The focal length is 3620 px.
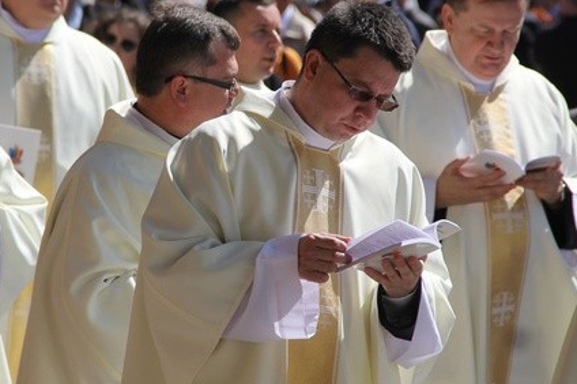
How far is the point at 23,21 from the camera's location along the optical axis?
14.7 metres

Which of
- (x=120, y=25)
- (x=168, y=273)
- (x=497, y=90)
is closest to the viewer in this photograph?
(x=168, y=273)

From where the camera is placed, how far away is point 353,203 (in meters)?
9.55

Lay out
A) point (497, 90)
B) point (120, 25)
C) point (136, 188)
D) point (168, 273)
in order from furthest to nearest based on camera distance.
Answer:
point (120, 25)
point (497, 90)
point (136, 188)
point (168, 273)

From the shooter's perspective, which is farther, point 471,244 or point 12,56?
point 12,56

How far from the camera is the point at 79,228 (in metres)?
10.5

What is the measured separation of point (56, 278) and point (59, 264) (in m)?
0.05

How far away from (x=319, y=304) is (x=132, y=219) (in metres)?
1.55

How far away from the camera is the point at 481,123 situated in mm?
12639

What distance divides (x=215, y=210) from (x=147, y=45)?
1407 mm

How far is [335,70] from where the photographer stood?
9.11 meters

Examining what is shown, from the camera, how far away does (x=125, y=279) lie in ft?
34.6

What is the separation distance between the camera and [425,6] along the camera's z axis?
29.3 meters

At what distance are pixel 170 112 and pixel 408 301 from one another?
170 centimetres

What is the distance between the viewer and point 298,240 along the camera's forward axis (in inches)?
344

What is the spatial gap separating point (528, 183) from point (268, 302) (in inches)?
129

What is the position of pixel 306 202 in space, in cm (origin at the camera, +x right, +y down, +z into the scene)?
(5, 3, 944)

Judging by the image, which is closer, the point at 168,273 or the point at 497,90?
the point at 168,273

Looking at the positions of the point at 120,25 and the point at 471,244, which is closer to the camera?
the point at 471,244

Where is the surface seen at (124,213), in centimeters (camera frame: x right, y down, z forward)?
(-48, 6, 1059)

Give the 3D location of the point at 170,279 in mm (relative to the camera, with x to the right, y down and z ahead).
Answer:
(-294, 219, 9035)

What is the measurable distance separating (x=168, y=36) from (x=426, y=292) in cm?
147

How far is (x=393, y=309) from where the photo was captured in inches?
360
